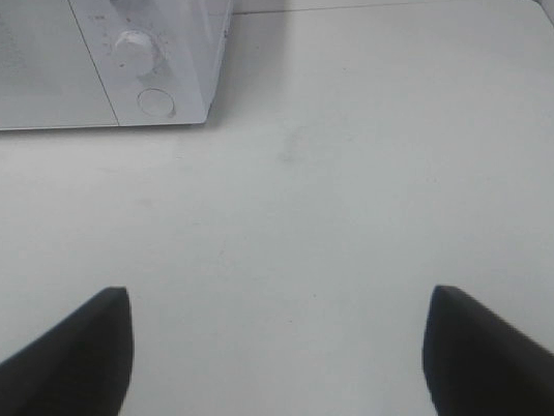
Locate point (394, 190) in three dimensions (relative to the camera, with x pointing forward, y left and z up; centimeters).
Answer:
(46.8, -10.6, 1.6)

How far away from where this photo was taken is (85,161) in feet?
1.73

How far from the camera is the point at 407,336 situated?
0.38m

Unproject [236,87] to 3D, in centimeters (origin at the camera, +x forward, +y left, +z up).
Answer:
(59.1, 4.7, 13.9)

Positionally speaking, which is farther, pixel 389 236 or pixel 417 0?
pixel 417 0

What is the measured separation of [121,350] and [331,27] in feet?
2.01

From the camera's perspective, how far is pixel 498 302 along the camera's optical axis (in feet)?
1.27

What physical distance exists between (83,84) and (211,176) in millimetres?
152

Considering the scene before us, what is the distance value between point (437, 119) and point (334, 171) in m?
0.13

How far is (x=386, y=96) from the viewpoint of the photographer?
1.831 ft

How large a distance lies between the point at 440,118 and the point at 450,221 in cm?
13.6

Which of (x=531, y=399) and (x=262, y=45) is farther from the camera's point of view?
(x=262, y=45)

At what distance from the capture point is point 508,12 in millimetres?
648

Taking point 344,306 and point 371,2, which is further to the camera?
point 371,2

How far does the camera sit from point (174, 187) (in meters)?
0.49

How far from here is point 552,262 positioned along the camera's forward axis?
408 mm

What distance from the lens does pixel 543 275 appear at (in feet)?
1.31
